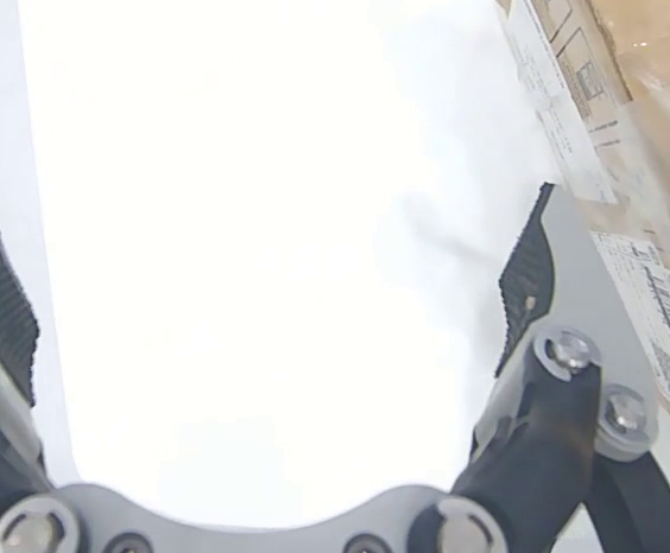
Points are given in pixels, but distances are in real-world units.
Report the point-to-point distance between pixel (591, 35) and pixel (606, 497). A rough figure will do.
approximately 14cm
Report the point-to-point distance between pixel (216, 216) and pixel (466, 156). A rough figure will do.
approximately 17cm
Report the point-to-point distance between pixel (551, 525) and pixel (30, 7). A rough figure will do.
approximately 46cm
